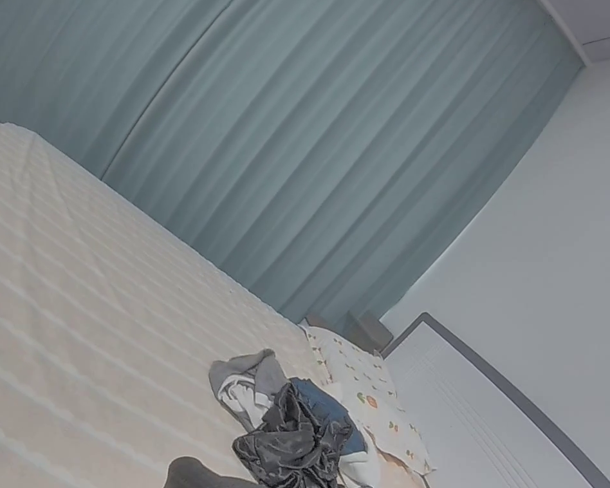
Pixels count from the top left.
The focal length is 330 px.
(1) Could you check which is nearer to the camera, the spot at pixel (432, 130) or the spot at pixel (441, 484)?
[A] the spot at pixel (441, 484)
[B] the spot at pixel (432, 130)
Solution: [A]
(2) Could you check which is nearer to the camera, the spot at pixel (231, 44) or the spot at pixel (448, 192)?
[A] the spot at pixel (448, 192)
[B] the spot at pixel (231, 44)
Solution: [B]
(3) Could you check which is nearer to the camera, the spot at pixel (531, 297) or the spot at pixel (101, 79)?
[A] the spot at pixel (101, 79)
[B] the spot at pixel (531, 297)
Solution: [B]
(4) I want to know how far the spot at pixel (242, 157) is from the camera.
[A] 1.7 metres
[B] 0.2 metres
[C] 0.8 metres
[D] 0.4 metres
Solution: [A]
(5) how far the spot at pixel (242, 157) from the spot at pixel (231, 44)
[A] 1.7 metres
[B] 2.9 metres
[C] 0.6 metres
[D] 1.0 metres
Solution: [C]
